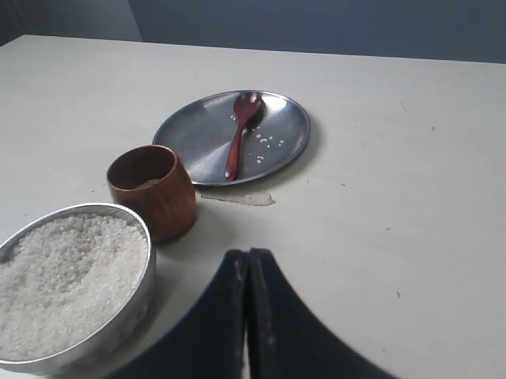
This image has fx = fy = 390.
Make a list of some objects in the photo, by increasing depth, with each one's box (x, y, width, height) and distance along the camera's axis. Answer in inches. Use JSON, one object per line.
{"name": "metal bowl", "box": [0, 203, 156, 172], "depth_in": 10.4}
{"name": "white rice", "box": [0, 214, 148, 146], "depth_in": 12.0}
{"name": "brown cup", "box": [107, 145, 89, 97], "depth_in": 15.6}
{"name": "gray metal plate", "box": [153, 91, 158, 95], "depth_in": 20.3}
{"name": "red spoon", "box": [225, 92, 37, 89], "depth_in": 20.8}

